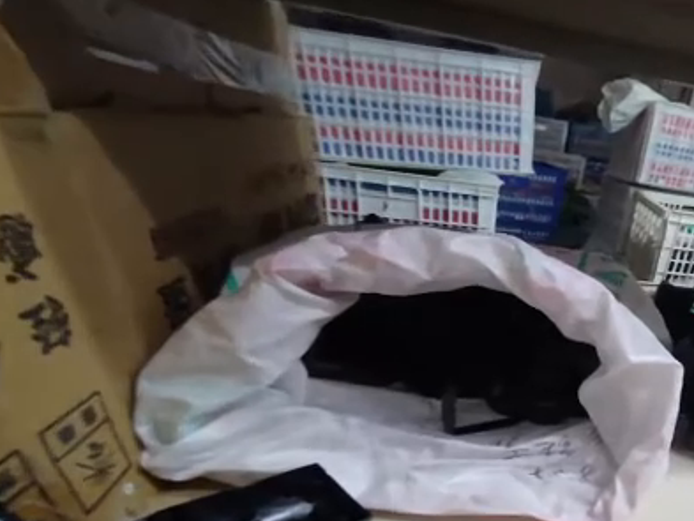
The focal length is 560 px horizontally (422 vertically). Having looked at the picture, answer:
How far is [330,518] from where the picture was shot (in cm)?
42.0

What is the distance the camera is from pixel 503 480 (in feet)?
1.494

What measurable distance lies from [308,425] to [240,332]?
4.50 inches

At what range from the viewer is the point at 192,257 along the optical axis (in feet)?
1.928

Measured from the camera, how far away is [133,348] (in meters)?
0.493

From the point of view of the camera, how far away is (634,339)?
387mm

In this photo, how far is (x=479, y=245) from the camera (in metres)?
0.419

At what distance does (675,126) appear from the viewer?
2.283 metres

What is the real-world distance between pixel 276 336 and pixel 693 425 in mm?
405

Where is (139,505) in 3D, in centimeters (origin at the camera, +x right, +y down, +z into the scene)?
(-14.0, 22.6, 46.4)

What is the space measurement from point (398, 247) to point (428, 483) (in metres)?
0.238

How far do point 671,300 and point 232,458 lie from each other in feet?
2.399

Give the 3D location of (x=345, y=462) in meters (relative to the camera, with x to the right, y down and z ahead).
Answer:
(-0.013, 0.208, 0.470)

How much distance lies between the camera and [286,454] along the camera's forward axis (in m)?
0.475

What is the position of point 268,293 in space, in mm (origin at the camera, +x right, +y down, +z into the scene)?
(-48, 31, 449)

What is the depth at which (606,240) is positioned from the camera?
2750 mm
